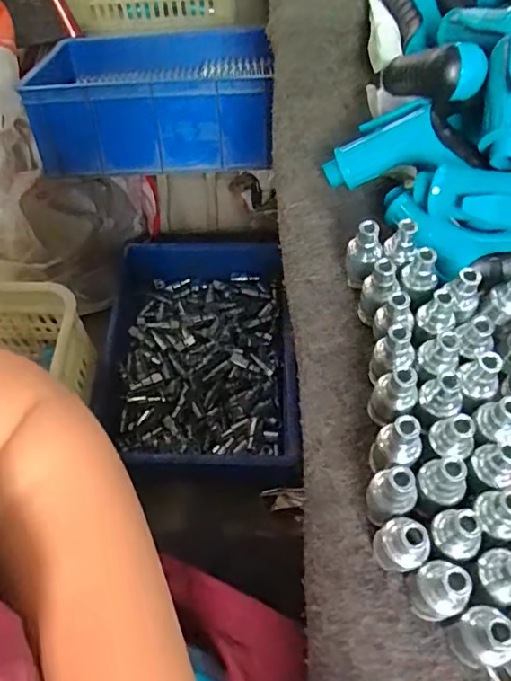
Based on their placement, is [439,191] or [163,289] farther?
[163,289]

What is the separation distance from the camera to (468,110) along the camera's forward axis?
39.8 cm

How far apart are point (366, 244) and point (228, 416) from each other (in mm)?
587

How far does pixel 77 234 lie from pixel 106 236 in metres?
0.059

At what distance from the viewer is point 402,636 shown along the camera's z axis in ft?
0.887

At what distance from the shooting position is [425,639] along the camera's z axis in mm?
270

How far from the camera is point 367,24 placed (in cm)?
48.8

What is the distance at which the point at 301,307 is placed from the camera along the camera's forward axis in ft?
1.223

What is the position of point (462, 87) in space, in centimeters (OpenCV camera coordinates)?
(13.7, -16.9, 36.2)

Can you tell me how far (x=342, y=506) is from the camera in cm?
30.0

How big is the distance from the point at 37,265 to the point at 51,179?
0.451 feet

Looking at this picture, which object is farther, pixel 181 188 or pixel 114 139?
pixel 181 188

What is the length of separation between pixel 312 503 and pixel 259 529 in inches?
21.44

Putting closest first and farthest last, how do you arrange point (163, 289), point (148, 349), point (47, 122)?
point (47, 122) < point (148, 349) < point (163, 289)

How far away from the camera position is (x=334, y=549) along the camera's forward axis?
0.292m

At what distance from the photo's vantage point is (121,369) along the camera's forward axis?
0.853 meters

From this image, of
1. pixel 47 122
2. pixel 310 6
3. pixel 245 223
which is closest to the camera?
pixel 310 6

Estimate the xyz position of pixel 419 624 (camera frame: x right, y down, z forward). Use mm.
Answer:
(77, 134, 273)

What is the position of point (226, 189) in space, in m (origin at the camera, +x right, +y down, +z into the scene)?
(-0.062, -0.321, 1.135)

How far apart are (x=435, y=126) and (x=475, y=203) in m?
0.078

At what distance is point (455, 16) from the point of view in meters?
0.422

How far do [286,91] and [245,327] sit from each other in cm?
47.1

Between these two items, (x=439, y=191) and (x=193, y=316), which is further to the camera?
(x=193, y=316)
